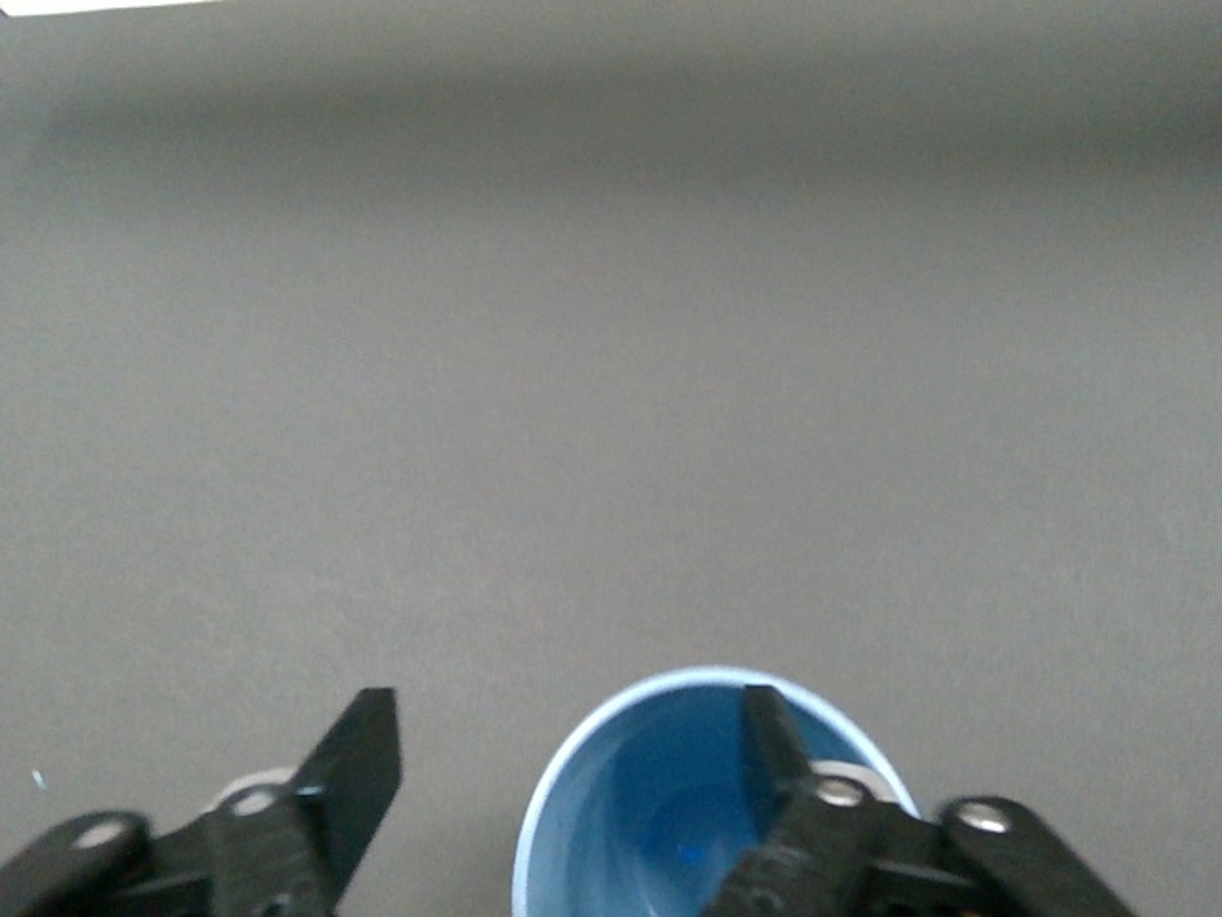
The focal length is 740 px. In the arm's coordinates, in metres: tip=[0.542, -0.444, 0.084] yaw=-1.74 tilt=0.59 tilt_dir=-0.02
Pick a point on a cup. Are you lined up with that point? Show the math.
Cup: at (648, 831)
Going straight down, the gripper lands at: (577, 752)
Offset right in the picture ~ 0.012 m
Offset up in the picture ~ -0.015 m
Picture right, in the arm's axes = (cos(yaw), sin(yaw)) = (cos(-1.74), sin(-1.74)) = (-0.168, -0.986)
Picture up, in the arm's axes = (-sin(yaw), cos(yaw)) = (0.986, -0.168)
Move = offset right * picture right + offset up * picture up = 0.012 * (-0.168, -0.986) + (-0.015) * (0.986, -0.168) = (-0.017, -0.009) m
Goal = tip + move = (0.542, -0.444) + (-0.017, -0.009) = (0.525, -0.453) m
Distance to move = sqrt((-0.017)**2 + (-0.009)**2) = 0.019 m
Lined up (within 0.02 m)? 0.019 < 0.02, so yes
